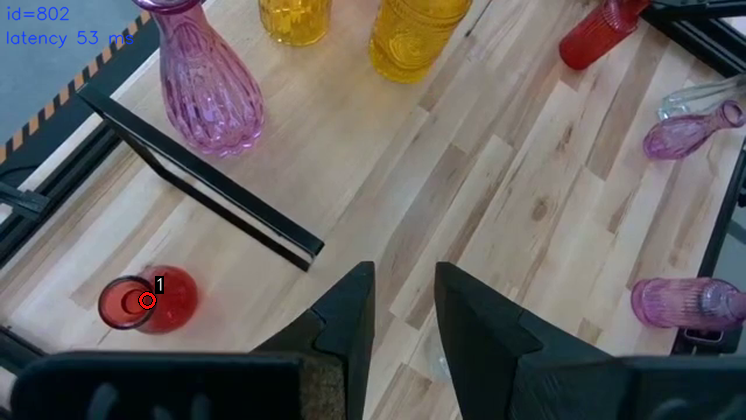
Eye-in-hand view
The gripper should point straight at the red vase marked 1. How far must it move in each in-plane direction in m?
0.201 m left and 0.120 m down
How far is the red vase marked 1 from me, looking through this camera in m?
0.313 m
